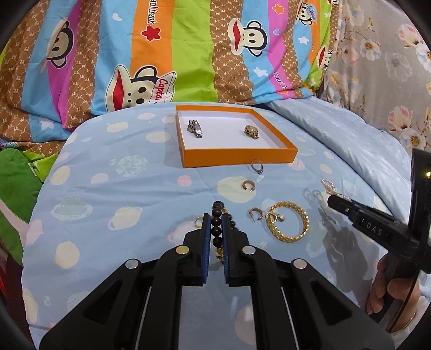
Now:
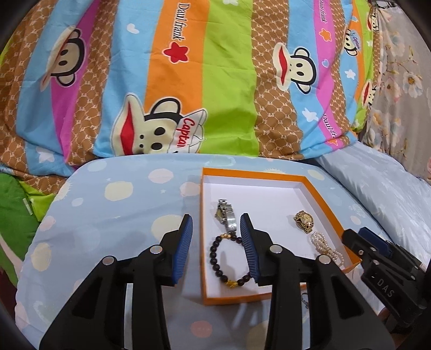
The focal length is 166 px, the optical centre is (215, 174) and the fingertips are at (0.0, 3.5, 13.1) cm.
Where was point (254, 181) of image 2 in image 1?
[213, 112]
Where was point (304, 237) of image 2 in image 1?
[253, 142]
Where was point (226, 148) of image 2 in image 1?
[192, 97]
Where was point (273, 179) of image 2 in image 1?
[229, 111]
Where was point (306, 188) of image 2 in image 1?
[255, 117]
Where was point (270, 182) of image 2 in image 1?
[227, 113]
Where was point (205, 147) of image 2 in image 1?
[177, 97]
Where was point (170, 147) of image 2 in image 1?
[150, 100]
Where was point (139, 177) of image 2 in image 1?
[130, 119]
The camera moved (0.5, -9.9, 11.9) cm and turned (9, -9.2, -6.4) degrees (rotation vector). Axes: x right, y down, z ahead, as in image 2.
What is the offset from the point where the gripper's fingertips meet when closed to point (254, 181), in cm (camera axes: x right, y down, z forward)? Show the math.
In image 1: (213, 112)
Lens distortion: too large to triangulate
Depth ≈ 29.3 cm
Right of the camera ≈ 7.1 cm
Down from the camera ≈ 1.2 cm
Offset = (right, down, depth) - fingertips = (7.1, 1.2, 29.3) - (0.0, 3.5, 13.1) = (7.1, -2.3, 16.2) cm
Between the fingers? no
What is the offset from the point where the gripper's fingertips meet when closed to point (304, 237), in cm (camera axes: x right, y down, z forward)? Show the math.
In image 1: (253, 142)
Lens distortion: too large to triangulate
Depth ≈ 20.7 cm
Right of the camera ≈ 13.1 cm
Down from the camera ≈ 9.2 cm
Offset = (right, down, depth) - fingertips = (13.1, 9.2, 20.7) - (0.0, 3.5, 13.1) = (13.1, 5.7, 7.6) cm
Between the fingers? no
